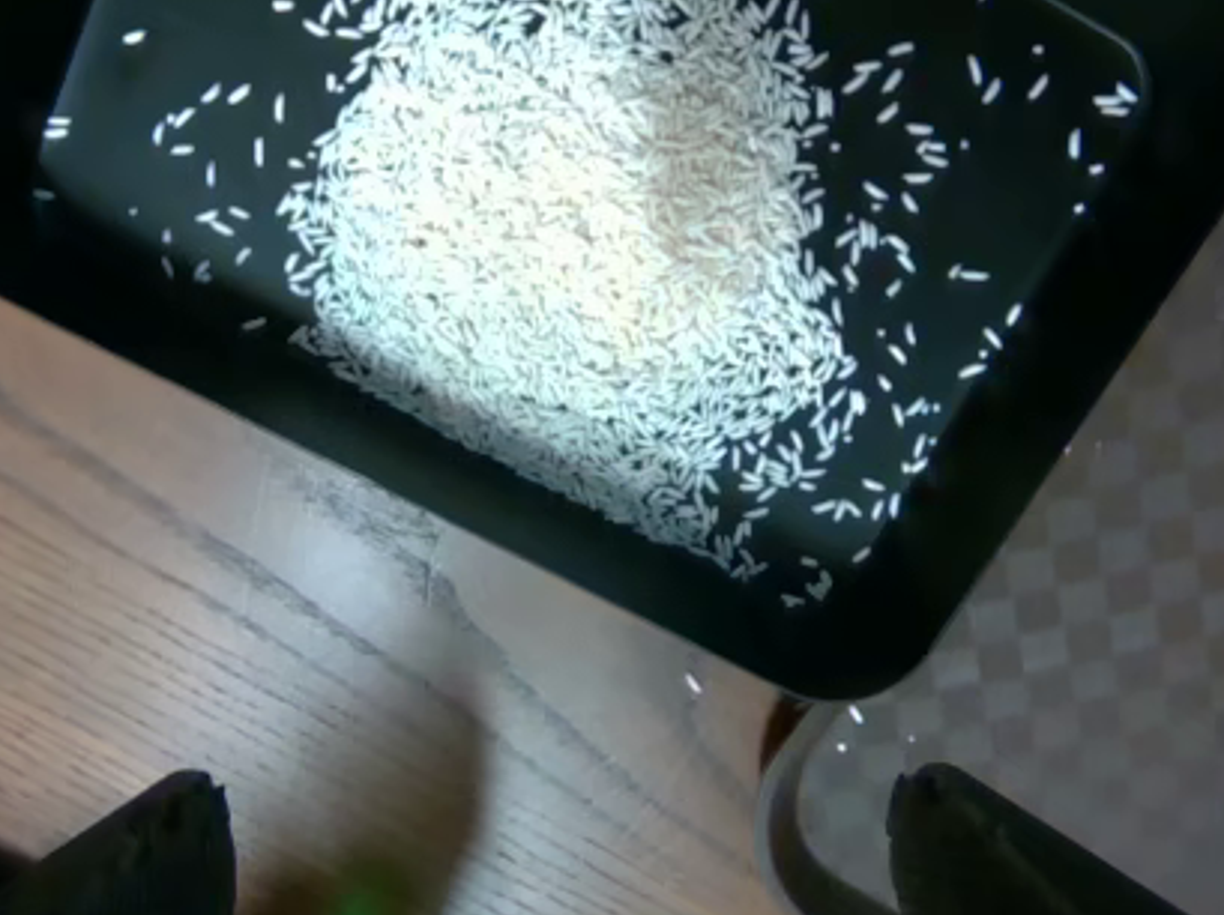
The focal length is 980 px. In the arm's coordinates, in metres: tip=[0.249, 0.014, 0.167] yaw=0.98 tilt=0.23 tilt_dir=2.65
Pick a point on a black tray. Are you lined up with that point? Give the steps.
Black tray: at (55, 252)
Going straight down, the gripper lands at: (564, 456)
Offset right in the image ≈ -0.136 m
Offset up in the image ≈ 0.055 m
Image right, in the arm's axes = (cos(yaw), sin(yaw)) = (cos(0.98), sin(0.98)) = (0.557, 0.830)
Image up, in the arm's axes = (-sin(yaw), cos(yaw)) = (-0.830, 0.557)
Move = offset right * image right + offset up * image up = -0.136 * (0.557, 0.830) + 0.055 * (-0.830, 0.557) = (-0.121, -0.082) m
Target = tip + move = (0.249, 0.014) + (-0.121, -0.082) = (0.128, -0.068) m
Length of the move = sqrt((-0.121)^2 + (-0.082)^2) = 0.146 m
Lined up (within 0.02 m)? 0.146 >= 0.02, so no
